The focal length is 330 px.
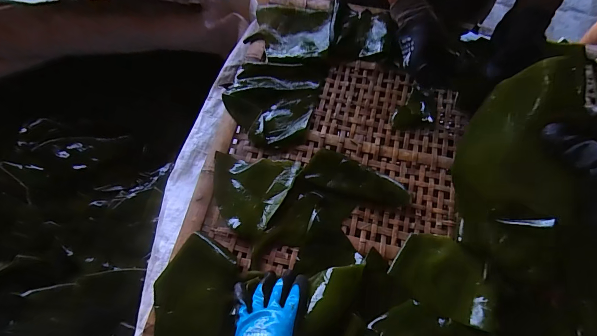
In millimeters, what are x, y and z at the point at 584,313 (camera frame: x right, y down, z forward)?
(424, 216, 491)

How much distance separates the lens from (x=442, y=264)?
52.8 centimetres

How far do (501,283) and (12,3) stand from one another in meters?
1.351

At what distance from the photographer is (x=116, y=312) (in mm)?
820

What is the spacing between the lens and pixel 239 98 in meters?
0.651

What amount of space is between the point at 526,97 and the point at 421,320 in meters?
0.343

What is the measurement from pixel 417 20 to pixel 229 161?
0.393 metres

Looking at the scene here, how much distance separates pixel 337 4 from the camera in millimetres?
732

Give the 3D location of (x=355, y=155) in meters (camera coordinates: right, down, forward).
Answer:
(0.106, -0.023, 0.619)

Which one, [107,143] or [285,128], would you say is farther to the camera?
[107,143]

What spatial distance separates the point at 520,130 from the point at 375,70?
37.1cm

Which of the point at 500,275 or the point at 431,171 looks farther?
the point at 431,171

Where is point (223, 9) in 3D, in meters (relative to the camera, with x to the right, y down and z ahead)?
(-0.190, -0.402, 0.841)

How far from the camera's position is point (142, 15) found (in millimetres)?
962

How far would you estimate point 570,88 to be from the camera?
1.060ft

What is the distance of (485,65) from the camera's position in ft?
1.720

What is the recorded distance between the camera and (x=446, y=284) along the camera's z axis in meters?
0.518

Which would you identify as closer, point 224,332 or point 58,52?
point 224,332

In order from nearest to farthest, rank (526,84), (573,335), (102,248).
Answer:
(526,84)
(573,335)
(102,248)

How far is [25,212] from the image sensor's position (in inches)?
35.45

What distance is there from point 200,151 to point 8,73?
0.714 m

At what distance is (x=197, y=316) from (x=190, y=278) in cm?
5.7

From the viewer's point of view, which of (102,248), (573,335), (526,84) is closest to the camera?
(526,84)
